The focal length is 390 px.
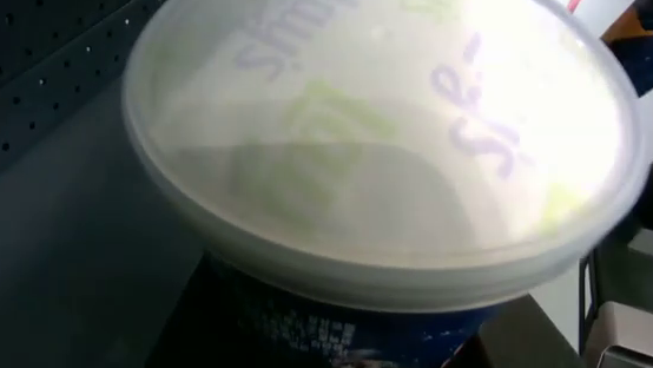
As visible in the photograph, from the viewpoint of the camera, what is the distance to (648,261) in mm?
447

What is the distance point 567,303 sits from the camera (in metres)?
0.44

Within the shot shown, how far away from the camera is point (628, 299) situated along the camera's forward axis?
415mm

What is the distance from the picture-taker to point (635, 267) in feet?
1.44

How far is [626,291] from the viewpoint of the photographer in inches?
16.51
